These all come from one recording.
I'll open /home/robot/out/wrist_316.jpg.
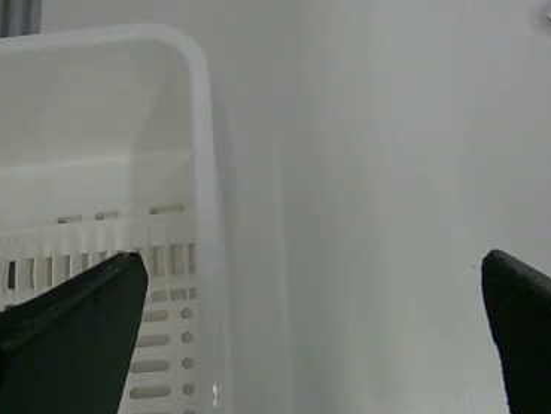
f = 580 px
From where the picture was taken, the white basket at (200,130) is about 0.330 m away.
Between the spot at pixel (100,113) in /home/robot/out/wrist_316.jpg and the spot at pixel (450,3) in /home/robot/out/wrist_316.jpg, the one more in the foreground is the spot at pixel (100,113) in /home/robot/out/wrist_316.jpg.
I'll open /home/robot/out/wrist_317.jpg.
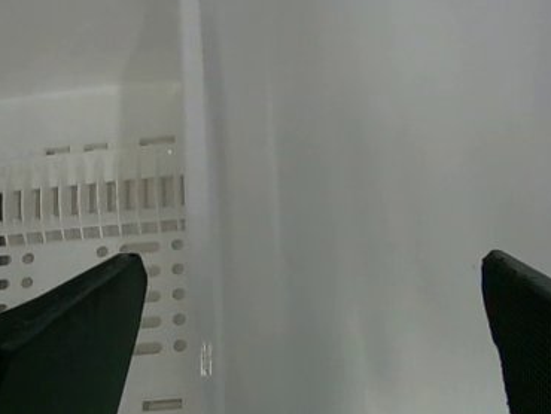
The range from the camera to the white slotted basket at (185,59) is 0.312 m.
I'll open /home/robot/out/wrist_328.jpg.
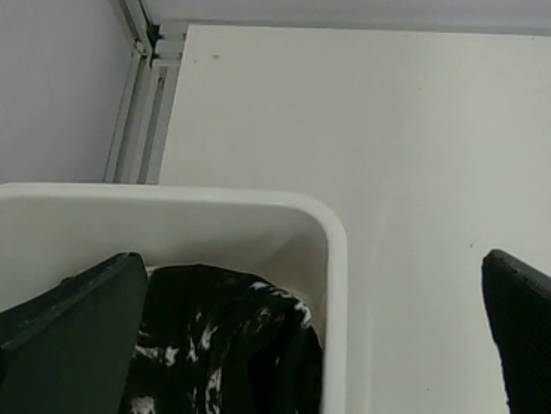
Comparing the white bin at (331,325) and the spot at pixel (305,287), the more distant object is the spot at pixel (305,287).
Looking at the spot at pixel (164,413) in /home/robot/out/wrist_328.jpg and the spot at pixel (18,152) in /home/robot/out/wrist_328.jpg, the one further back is the spot at pixel (18,152) in /home/robot/out/wrist_328.jpg.
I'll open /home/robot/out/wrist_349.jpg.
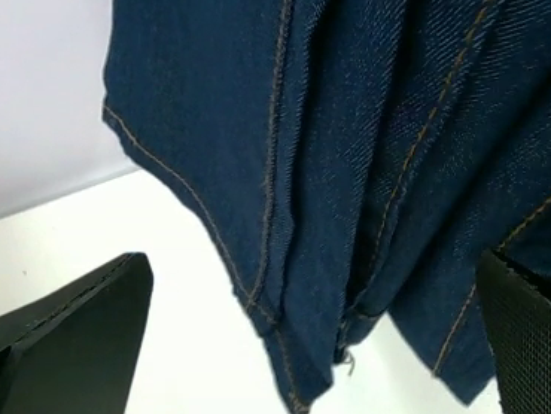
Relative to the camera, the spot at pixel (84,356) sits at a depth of 0.111 m.
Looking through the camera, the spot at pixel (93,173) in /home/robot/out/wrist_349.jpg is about 0.659 m away.
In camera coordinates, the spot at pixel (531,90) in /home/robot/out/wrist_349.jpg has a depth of 0.123 m.
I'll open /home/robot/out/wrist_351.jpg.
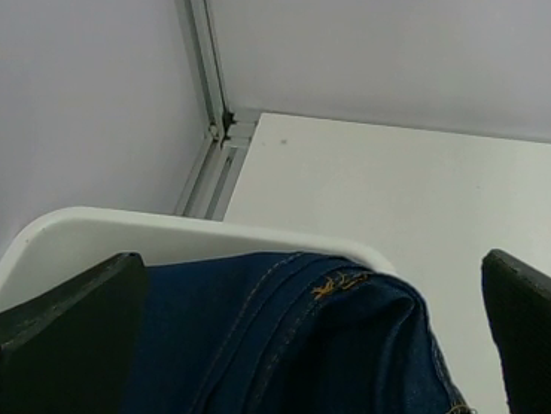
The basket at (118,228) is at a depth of 0.434 m.
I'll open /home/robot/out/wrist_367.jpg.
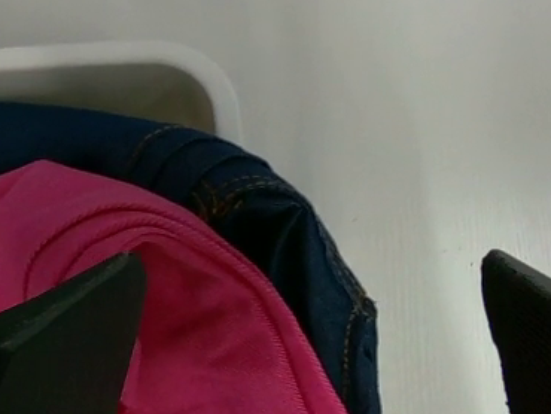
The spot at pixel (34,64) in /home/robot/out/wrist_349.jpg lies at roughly 0.553 m from the camera.
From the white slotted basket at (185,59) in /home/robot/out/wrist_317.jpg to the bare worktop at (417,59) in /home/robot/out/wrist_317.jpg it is 0.245 m.
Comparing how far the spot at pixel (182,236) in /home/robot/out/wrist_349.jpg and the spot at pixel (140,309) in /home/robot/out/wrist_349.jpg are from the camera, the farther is the spot at pixel (182,236) in /home/robot/out/wrist_349.jpg.
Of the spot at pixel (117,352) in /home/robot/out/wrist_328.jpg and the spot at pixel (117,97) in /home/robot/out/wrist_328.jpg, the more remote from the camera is the spot at pixel (117,97) in /home/robot/out/wrist_328.jpg.
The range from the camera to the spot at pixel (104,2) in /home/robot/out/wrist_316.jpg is 0.570 m.
